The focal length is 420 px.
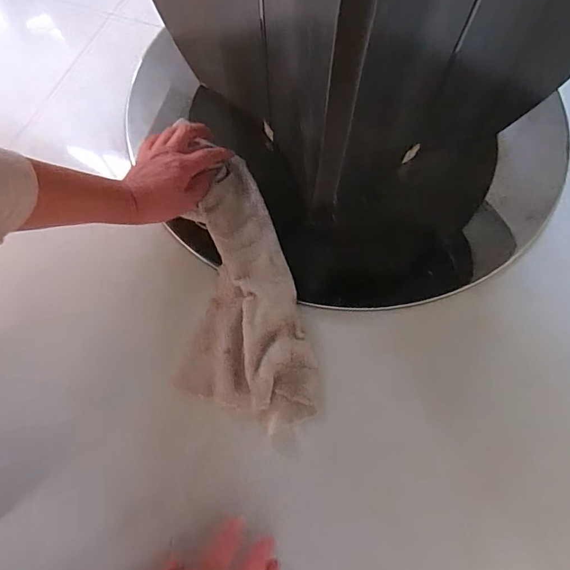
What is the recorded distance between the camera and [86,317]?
455mm

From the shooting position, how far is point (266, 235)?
1.492ft

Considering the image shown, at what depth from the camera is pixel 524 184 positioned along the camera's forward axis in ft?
1.624

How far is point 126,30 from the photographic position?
0.574m

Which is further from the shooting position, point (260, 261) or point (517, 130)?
point (517, 130)

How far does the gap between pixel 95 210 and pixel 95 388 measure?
0.177 meters

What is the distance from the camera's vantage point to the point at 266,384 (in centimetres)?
40.7

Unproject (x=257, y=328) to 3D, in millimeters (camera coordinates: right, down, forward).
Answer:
(-27, 41, 415)

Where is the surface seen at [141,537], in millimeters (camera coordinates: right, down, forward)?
(-125, 217, 387)

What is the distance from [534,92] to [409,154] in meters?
0.142

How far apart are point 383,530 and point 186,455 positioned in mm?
190

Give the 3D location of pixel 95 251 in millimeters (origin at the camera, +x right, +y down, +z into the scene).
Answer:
(-209, -38, 467)

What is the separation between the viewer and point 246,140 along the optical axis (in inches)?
21.96

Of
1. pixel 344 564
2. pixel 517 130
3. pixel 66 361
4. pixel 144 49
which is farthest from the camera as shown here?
pixel 144 49

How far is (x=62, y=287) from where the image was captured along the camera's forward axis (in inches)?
17.98

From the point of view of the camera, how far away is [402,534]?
383mm

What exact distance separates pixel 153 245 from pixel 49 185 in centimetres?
13.6

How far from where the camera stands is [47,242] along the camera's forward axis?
457mm

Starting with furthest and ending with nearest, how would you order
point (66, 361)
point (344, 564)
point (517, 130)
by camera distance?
point (517, 130), point (66, 361), point (344, 564)

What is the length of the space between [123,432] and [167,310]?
0.125 metres

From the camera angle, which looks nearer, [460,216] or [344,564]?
[344,564]

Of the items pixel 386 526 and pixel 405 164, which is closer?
pixel 386 526

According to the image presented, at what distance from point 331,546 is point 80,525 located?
0.221 meters
